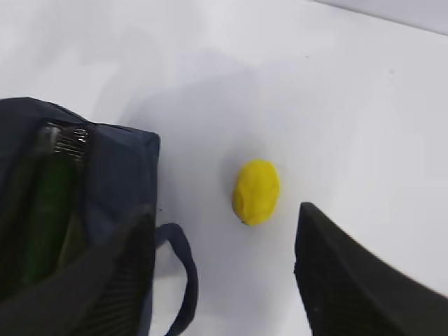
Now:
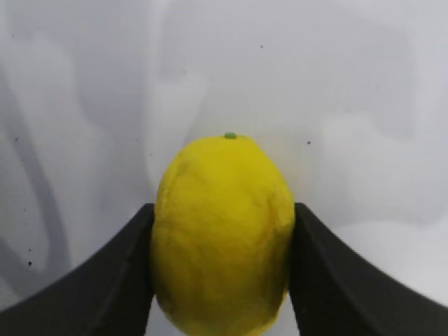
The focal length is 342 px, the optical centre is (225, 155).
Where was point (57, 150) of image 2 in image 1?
[220, 160]
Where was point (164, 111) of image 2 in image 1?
[266, 152]
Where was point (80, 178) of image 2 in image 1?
[227, 172]
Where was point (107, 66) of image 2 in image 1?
[247, 134]
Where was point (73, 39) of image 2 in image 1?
[236, 123]
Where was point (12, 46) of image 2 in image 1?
[209, 121]
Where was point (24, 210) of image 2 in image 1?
[200, 181]
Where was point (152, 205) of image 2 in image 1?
on the gripper
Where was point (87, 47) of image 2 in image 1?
[241, 126]
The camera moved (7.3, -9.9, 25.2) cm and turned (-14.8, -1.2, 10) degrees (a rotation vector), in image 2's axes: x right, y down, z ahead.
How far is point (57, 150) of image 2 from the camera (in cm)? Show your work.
Same point in image 1: (220, 160)
Lens distortion: small
Corrected for the turn = (220, 160) rotated by (14.8, 1.2, -10) degrees = (220, 71)
Parallax in x = 220 − 57 = 163 px
Pixels from centre = 220 − 225 = -5 px
Depth = (focal length × move right − pixels from centre × move ahead) ÷ parallax = (342 × 7.3 − (-5) × 25.2) ÷ 163 = (2496.6 − (-126)) ÷ 163 = 2622.6 ÷ 163 = 16.1 cm
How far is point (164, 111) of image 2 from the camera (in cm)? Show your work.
Same point in image 1: (266, 152)
Lens distortion: small
Corrected for the turn = (266, 152) rotated by (14.8, 1.2, -10) degrees = (266, 54)
Parallax in x = 266 − 164 = 102 px
Pixels from centre = 266 − 225 = 41 px
Depth = (focal length × move right − pixels from centre × move ahead) ÷ parallax = (342 × 7.3 − 41 × 25.2) ÷ 102 = (2496.6 − 1033.2) ÷ 102 = 1463.4 ÷ 102 = 14.3 cm
